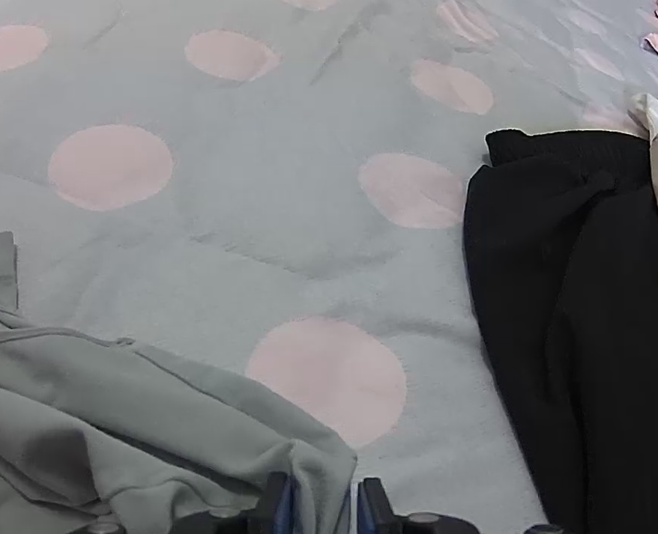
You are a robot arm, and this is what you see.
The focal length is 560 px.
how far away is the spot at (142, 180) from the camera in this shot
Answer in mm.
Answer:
About 308 mm.
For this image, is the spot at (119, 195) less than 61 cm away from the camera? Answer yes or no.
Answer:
Yes.
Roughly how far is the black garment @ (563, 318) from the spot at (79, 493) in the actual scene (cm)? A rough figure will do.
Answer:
About 25 cm.
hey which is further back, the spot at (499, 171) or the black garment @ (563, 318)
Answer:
The spot at (499, 171).
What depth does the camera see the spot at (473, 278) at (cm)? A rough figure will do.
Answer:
About 31 cm.
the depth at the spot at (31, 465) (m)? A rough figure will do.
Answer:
About 0.15 m.
